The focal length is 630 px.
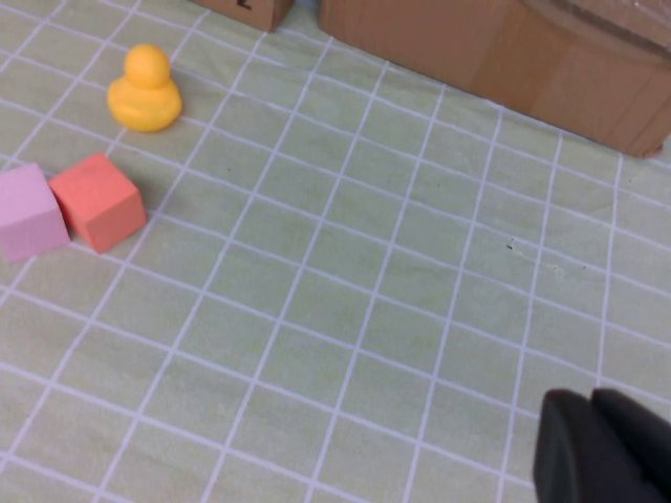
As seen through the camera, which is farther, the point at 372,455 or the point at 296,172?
the point at 296,172

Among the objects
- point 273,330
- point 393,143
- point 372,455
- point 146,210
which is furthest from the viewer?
point 393,143

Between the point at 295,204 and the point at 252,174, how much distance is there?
0.036 meters

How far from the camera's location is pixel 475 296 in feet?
1.326

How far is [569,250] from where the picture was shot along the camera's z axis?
437 millimetres

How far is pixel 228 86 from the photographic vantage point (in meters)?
0.459

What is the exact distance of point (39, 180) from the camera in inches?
13.72

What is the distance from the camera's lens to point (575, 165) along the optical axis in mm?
480

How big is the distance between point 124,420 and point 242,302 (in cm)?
9.1

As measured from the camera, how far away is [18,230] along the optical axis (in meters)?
0.341

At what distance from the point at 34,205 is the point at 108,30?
18.8cm

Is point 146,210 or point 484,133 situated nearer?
point 146,210

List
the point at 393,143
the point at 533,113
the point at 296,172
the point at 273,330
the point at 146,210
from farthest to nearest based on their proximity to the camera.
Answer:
the point at 533,113, the point at 393,143, the point at 296,172, the point at 146,210, the point at 273,330

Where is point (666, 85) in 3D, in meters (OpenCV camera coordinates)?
(0.226, -0.122, 0.435)

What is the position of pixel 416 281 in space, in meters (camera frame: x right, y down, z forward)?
(0.053, 0.010, 0.402)

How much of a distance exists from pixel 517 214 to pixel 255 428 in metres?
0.235

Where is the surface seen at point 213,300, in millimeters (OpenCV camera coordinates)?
(-70, 20, 370)

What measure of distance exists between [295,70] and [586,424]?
42.3cm

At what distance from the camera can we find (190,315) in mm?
363

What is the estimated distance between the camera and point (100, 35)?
46.3 centimetres

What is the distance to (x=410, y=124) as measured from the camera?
473 millimetres

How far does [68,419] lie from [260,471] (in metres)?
0.100

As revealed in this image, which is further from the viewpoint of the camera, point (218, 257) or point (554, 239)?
point (554, 239)
